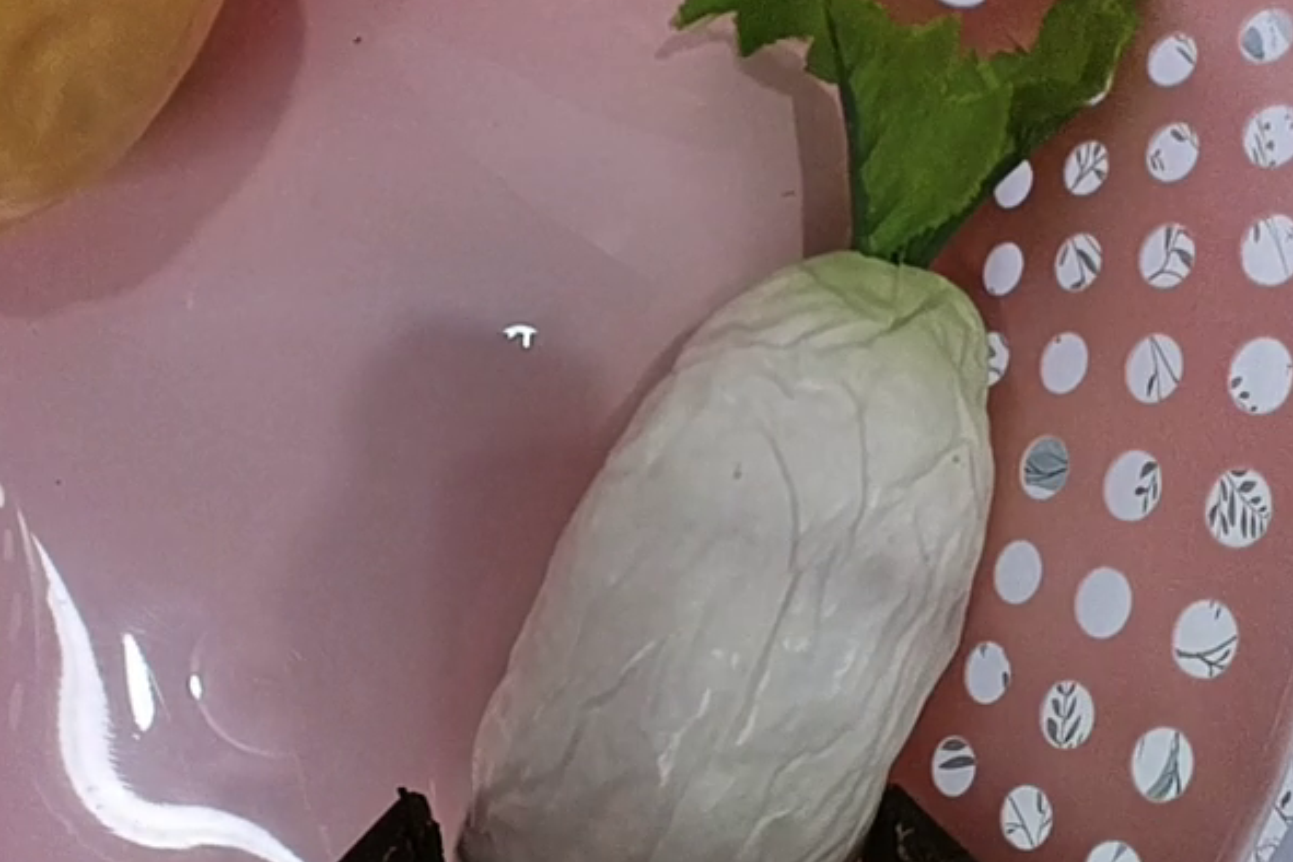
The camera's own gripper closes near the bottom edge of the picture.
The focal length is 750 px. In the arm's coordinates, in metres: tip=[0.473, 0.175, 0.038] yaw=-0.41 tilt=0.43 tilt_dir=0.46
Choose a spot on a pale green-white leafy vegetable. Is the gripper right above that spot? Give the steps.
Pale green-white leafy vegetable: pixel (740, 635)
Spot straight below the gripper: (650, 827)
Gap right in the image ~ 0.004 m
Gap up in the image ~ 0.036 m
Image right, in the arm's axes = (cos(yaw), sin(yaw)) = (cos(-0.41), sin(-0.41)) = (0.917, -0.399)
Image up, in the arm's axes = (-sin(yaw), cos(yaw)) = (0.399, 0.917)
Move = gap right * image right + gap up * image up = 0.004 * (0.917, -0.399) + 0.036 * (0.399, 0.917) = (0.018, 0.031) m
Target = tip + move = (0.473, 0.175) + (0.018, 0.031) = (0.491, 0.206) m
Length of the move = sqrt(0.018**2 + 0.031**2) = 0.036 m
Lined up (within 0.02 m)? 0.036 >= 0.02, so no
